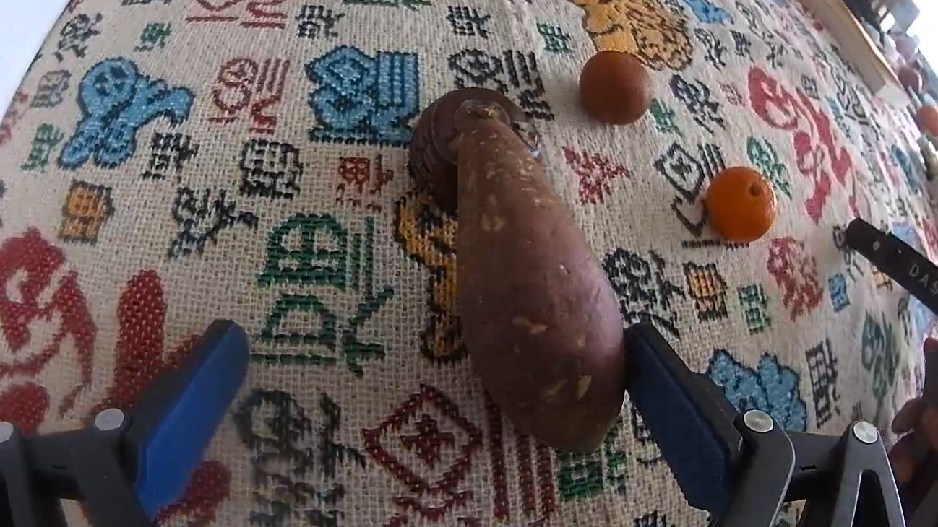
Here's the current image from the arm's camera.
> Going left to right through the image, is the brown round fruit at (615, 85) the first of the dark round fruit at (435, 146) and the brown round fruit at (615, 85) you would count?
a: yes
b: no
b: no
> If a sonar at the camera pinged, whose echo would come back first, the dark round fruit at (435, 146) or the long purple-brown sweet potato?
a: the long purple-brown sweet potato
b: the dark round fruit
a: the long purple-brown sweet potato
> If a scanner swept across the photo starting from its right edge, which would it reach first, the dark round fruit at (435, 146) or the brown round fruit at (615, 85)?
a: the dark round fruit
b: the brown round fruit
b: the brown round fruit
